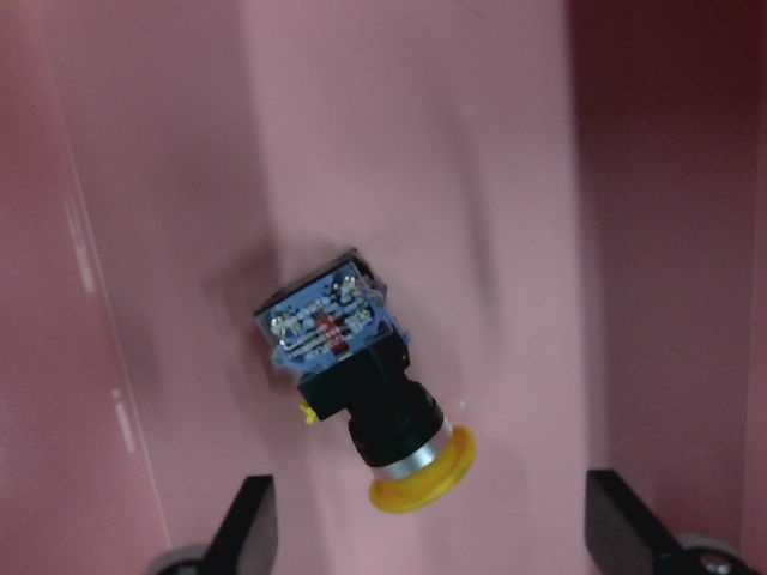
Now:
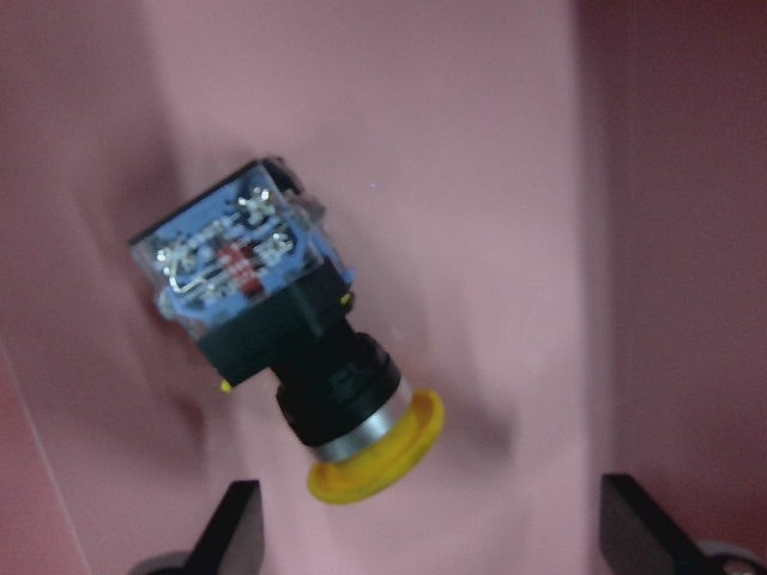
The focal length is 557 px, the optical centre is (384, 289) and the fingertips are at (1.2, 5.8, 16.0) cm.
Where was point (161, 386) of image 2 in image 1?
[249, 416]
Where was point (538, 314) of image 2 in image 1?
[549, 370]
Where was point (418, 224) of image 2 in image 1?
[457, 298]
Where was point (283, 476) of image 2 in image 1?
[344, 489]
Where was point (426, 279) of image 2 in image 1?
[462, 340]
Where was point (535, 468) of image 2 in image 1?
[546, 492]
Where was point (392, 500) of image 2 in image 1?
[435, 511]
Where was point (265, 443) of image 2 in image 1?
[329, 463]
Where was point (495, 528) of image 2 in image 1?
[514, 540]
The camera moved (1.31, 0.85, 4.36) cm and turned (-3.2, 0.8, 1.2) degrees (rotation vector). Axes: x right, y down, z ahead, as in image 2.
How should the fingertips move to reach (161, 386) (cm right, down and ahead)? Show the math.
Same point in image 1: (249, 416)
Lens distortion: small
With the camera's turn undone = (249, 416) rotated by (3.2, -0.8, -1.2) degrees = (245, 387)
Shift in x = 245 - 161 = 84 px
Pixels from centre = 245 - 384 = -139 px
Depth = (focal length × move right - pixels from centre × move ahead) / shift = (557 × 1.31 - (-139) × 4.36) / 84 = (729.67 - (-606.04)) / 84 = 1335.71 / 84 = 15.9 cm
Right of the camera = (x - centre x) × depth / focal length = (161 - 384) × 15.9 / 557 = -6.4 cm
Down from the camera = (y - centre y) × depth / focal length = (386 - 289) × 15.9 / 557 = 2.8 cm
From the fingertips = (right, down, depth) - fingertips = (-6.4, 2.8, 15.9) - (1.2, 5.8, 16.0) = (-7.6, -3.0, -0.1) cm
Between the fingers? no
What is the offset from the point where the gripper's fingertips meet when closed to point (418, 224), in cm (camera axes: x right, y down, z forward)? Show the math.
Same point in image 1: (457, 298)
Lens distortion: small
With the camera's turn undone = (457, 298) rotated by (3.2, -0.8, -1.2) degrees = (449, 265)
Shift in y = 265 - 224 = 41 px
Pixels from centre = 265 - 289 = -24 px
Depth = (focal length × move down - pixels from centre × move ahead) / shift = (557 × 0.85 - (-24) × 4.36) / 41 = (473.45 - (-104.64)) / 41 = 578.09 / 41 = 14.1 cm
Right of the camera = (x - centre x) × depth / focal length = (418 - 384) × 14.1 / 557 = 0.9 cm
Down from the camera = (y - centre y) × depth / focal length = (224 - 289) × 14.1 / 557 = -1.6 cm
From the fingertips = (right, down, depth) - fingertips = (0.9, -1.6, 14.1) - (1.2, 5.8, 16.0) = (-0.3, -7.4, -1.9) cm
Between the fingers? no
